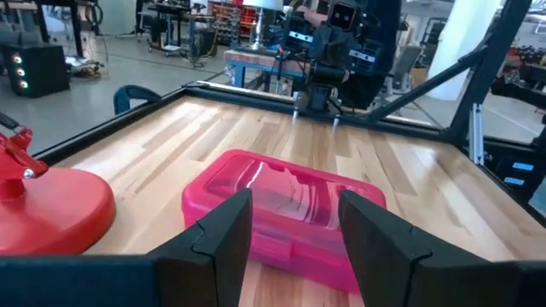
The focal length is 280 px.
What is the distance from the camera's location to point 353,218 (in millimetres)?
91

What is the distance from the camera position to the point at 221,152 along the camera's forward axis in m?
0.486

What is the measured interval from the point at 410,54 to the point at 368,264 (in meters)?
4.276

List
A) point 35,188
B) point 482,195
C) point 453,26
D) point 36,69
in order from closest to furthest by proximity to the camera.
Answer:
point 35,188 < point 482,195 < point 36,69 < point 453,26

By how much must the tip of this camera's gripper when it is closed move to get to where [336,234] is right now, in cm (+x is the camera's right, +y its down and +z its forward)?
(4.8, 5.5, 15.0)

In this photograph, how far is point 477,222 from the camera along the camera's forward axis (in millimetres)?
402

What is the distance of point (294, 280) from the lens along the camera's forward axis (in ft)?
0.874

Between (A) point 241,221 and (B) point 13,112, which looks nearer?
(A) point 241,221

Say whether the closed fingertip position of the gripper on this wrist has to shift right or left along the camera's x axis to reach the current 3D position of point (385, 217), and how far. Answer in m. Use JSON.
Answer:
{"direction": "right", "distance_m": 0.022}

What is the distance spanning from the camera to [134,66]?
13.783 ft

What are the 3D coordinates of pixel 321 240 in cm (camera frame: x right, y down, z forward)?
(4.2, 7.8, 25.3)

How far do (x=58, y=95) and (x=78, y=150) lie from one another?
10.536 ft

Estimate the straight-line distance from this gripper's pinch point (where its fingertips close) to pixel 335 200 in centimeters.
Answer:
20.9

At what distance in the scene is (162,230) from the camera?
30.2 centimetres

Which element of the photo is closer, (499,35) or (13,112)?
(499,35)

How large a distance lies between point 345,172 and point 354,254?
0.403 m

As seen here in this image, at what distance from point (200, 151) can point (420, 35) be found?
4534 millimetres

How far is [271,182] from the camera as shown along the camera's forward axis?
32.7cm

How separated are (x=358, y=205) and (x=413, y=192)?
41.7 centimetres

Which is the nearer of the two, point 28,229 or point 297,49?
point 28,229

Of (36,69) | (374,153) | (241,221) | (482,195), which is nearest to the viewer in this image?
(241,221)

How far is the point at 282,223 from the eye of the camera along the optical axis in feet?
0.853

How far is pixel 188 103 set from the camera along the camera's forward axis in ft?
2.272

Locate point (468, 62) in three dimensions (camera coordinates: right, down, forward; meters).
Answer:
(0.439, -0.211, 0.619)

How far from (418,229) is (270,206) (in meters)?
0.221

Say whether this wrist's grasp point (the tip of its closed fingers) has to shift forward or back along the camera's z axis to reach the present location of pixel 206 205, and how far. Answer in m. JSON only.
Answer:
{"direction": "forward", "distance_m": 0.167}

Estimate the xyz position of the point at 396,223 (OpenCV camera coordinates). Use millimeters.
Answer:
(34, 19, 76)
